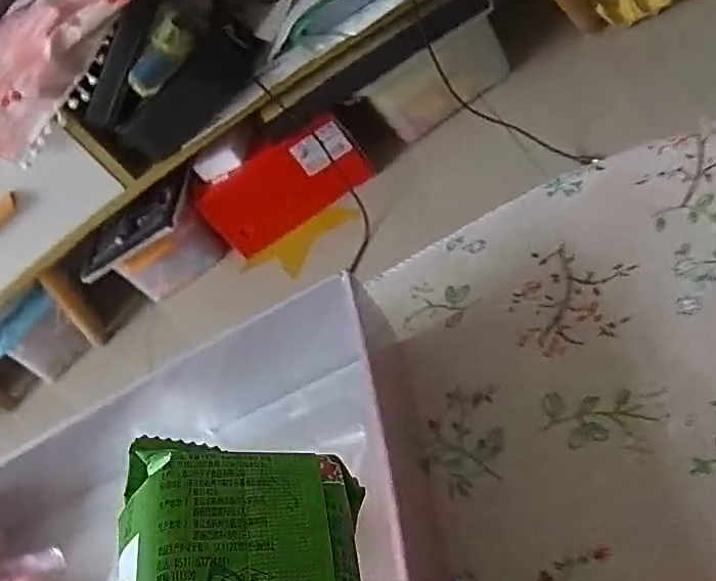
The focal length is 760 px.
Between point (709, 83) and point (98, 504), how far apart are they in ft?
2.656

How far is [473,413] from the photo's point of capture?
0.275 meters

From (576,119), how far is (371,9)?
0.898 feet

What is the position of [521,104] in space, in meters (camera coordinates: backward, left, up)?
(-0.977, -0.217, 0.249)

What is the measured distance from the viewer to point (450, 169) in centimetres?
96.5

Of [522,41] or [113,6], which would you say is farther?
[522,41]

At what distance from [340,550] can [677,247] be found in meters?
0.216

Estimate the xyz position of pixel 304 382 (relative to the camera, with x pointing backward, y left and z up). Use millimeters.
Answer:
(-327, 23, -39)

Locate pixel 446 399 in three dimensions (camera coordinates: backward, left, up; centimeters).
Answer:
(-28.6, -3.4, -4.0)

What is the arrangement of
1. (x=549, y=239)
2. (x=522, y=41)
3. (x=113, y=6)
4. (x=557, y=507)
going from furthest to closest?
(x=522, y=41)
(x=113, y=6)
(x=549, y=239)
(x=557, y=507)

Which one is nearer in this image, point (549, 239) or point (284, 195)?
point (549, 239)

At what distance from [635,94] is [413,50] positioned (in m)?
0.281

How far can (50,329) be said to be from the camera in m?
1.137

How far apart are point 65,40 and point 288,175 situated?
1.118ft

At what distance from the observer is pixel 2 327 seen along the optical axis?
3.681 feet

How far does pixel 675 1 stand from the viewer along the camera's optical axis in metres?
0.963

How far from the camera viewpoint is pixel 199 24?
89.5 cm

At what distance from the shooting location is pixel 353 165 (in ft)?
3.371

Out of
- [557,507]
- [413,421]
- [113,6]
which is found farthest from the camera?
[113,6]

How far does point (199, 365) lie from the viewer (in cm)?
31.7

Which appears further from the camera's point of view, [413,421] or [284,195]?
[284,195]

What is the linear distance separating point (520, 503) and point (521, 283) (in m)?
0.098

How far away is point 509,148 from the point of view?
931 mm
